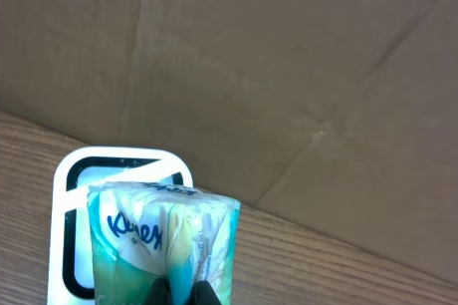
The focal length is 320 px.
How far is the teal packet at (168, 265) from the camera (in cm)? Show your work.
Actual size ~ 4.8 cm
Opposite edges: (93, 271), (232, 261)
Apparent size = sqrt((232 - 93)**2 + (271 - 261)**2) = 139 px
Distance from the camera = focal length * actual size / apparent size = 320 * 4.8 / 139 = 11.1 cm
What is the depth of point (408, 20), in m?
0.168
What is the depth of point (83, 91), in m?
0.273
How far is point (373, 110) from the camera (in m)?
0.212
